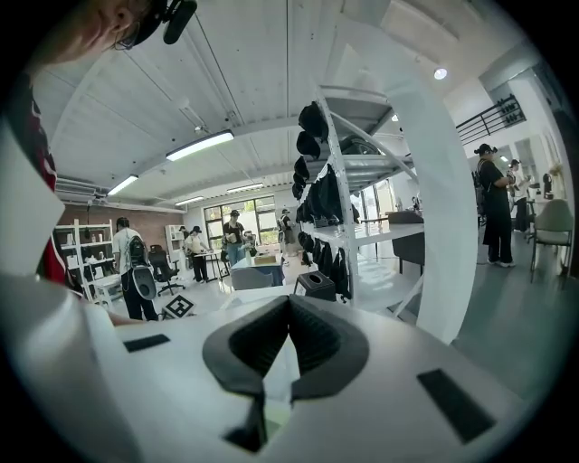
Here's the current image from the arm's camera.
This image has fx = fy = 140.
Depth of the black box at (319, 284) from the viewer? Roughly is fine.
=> 0.59 meters
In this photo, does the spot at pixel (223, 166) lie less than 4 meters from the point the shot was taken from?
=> yep
